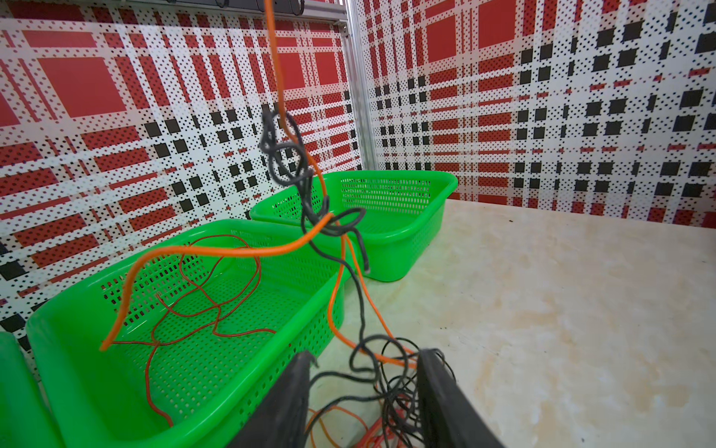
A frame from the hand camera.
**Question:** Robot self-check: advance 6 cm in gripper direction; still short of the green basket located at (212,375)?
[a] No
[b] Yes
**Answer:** [b]

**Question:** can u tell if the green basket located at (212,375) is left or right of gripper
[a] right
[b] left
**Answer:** [b]

